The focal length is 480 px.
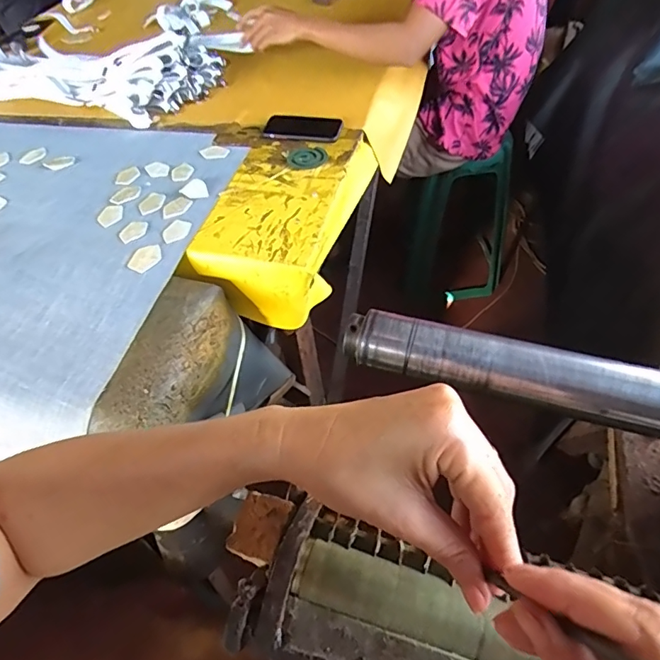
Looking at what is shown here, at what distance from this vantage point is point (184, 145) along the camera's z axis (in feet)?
3.091

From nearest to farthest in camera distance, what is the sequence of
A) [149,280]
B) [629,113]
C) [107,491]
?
[107,491]
[149,280]
[629,113]

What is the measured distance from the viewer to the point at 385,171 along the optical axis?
41.49 inches

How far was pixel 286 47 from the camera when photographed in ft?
3.713

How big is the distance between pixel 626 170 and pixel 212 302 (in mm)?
972

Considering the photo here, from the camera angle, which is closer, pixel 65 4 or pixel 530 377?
pixel 530 377

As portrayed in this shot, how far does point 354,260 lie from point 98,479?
97.0 centimetres

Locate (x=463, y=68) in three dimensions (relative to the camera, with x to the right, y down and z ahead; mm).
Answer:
(346, -678, 1242)

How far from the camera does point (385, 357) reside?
31.0cm

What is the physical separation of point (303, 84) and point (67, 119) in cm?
52.8

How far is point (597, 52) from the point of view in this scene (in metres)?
1.278

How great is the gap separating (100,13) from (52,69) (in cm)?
58.6

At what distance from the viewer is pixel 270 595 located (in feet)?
0.899

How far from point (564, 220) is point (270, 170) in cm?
82.9

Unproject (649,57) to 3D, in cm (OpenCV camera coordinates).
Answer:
(76.2, -64.9, 114.4)

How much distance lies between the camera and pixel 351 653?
0.262 m

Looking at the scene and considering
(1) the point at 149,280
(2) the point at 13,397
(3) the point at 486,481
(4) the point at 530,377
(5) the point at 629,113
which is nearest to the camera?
(3) the point at 486,481

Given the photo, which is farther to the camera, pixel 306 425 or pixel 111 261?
pixel 111 261

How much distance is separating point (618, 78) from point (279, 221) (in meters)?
1.031

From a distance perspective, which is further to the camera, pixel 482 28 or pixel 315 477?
pixel 482 28

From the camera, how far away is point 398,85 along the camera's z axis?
1139mm

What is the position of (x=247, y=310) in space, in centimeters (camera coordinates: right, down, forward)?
(-13.6, -3.2, 79.1)

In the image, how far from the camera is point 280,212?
792 millimetres
